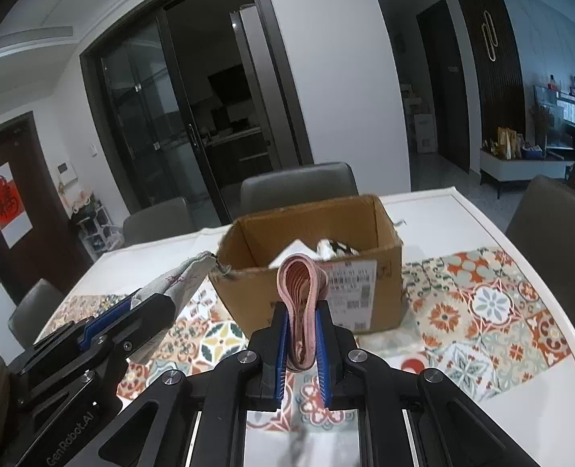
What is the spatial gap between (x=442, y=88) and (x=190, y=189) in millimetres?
3083

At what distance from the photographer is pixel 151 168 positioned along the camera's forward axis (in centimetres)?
169.8

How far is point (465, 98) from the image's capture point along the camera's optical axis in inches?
72.31

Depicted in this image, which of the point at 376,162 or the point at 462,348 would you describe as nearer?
the point at 462,348

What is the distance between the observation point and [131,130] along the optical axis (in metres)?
1.533

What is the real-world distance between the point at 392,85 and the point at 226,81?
9.020 feet

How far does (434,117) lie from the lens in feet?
8.951

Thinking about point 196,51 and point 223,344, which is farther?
point 196,51

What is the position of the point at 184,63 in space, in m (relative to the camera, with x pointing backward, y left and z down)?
(-2.843, 1.562, -2.555)

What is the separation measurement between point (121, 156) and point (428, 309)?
219.3 centimetres

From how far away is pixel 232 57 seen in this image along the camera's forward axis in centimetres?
277.9

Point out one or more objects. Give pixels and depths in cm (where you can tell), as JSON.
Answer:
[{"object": "bench", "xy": [526, 165]}, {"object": "white shipping label", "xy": [351, 283], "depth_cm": 26.9}, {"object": "pink elastic band", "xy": [302, 283]}]

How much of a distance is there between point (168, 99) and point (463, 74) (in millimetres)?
2738

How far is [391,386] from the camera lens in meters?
0.057

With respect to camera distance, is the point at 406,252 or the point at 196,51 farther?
the point at 196,51

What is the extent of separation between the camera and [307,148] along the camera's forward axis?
4.612 ft

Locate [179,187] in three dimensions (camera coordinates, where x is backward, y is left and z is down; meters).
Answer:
(-1.774, 0.834, -0.359)

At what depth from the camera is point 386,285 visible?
26.7cm
